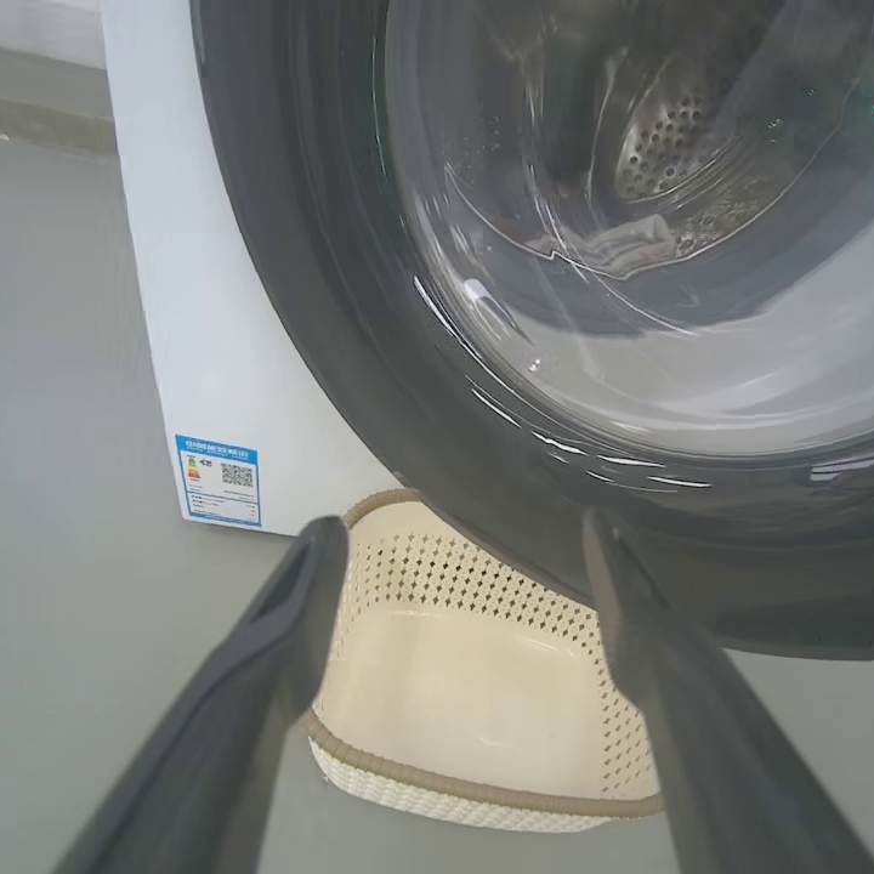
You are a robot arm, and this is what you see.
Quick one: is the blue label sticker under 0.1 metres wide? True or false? True
